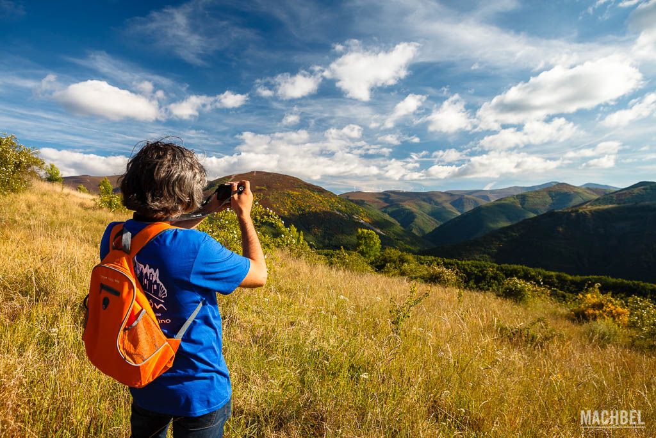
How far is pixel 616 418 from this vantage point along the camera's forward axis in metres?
3.07

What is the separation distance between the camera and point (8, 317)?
125 inches

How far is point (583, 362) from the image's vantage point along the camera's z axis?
14.8ft

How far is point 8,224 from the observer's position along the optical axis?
6602mm

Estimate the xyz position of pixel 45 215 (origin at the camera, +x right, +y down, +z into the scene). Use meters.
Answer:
(-8.67, -0.12, 8.90)

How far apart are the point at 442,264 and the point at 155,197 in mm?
34236

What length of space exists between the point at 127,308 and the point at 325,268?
26.8 feet

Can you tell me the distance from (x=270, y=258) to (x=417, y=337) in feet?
9.91

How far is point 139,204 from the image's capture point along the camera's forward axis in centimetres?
135

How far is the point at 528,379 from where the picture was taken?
347 cm

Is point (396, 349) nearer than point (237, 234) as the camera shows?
Yes

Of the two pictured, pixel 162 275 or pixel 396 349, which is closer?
pixel 162 275

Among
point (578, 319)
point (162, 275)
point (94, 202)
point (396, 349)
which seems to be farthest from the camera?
point (94, 202)

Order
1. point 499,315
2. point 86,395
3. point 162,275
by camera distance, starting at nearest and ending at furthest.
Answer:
point 162,275, point 86,395, point 499,315

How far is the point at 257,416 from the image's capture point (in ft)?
8.19

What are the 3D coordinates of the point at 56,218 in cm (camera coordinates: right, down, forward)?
(-831, -2, 888)

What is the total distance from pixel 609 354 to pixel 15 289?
911cm

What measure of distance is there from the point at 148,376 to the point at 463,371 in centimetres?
329

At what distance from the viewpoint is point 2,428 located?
75.2 inches

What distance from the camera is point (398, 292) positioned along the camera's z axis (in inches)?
279

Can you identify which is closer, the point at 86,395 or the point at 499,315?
the point at 86,395

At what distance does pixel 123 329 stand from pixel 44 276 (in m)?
4.15

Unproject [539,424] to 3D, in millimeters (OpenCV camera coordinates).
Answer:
(1960, 1903, 2695)
